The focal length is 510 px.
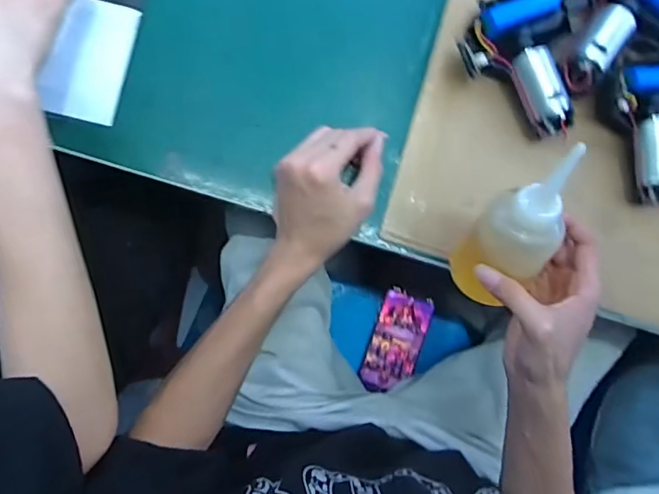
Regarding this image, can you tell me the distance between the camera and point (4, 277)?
333 millimetres

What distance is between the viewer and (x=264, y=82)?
1.719ft

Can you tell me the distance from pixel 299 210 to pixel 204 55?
0.686 feet

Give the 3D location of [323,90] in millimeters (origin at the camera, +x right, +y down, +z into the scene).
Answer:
(-6, -163, 527)

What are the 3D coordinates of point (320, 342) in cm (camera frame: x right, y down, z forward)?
(-1.1, 11.6, 61.3)

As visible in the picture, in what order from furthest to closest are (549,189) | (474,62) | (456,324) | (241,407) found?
(456,324)
(241,407)
(474,62)
(549,189)

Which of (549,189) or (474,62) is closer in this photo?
(549,189)

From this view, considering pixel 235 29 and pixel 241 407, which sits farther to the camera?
pixel 241 407

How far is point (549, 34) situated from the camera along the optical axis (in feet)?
1.54

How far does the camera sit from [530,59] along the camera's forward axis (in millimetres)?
453

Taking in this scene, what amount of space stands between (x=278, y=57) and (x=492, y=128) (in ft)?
0.74

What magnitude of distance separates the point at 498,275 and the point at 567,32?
26.0 cm

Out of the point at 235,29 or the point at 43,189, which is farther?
the point at 235,29

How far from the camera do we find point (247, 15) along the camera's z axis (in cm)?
49.9

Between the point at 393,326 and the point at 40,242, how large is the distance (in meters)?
0.51

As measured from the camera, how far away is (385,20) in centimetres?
50.1

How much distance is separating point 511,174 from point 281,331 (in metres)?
0.30

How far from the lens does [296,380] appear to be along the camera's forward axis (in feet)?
1.88

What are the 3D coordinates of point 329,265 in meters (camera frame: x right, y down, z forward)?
(-0.001, 0.030, 0.834)

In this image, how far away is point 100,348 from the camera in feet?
1.21

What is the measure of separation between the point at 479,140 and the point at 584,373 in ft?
1.14

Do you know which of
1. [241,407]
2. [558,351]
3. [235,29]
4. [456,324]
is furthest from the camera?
[456,324]

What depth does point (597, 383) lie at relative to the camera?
63.4cm
